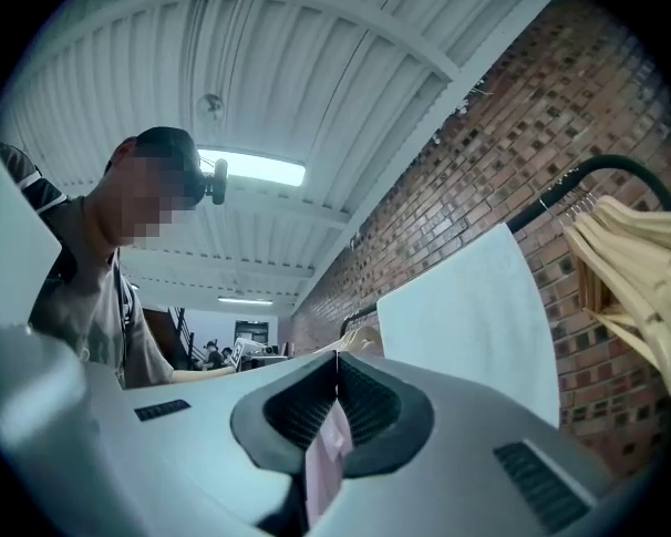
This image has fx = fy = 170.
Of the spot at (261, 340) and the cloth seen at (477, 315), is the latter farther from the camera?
No.

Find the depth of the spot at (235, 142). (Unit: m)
The depth is 1.093m.

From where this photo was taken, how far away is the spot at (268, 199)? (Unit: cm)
Depth: 161.0cm.

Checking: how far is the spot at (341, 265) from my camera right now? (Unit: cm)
Approximately 186.2cm.

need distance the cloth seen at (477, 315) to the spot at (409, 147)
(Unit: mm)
My estimate is 1245mm.

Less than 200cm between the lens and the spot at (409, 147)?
Yes.

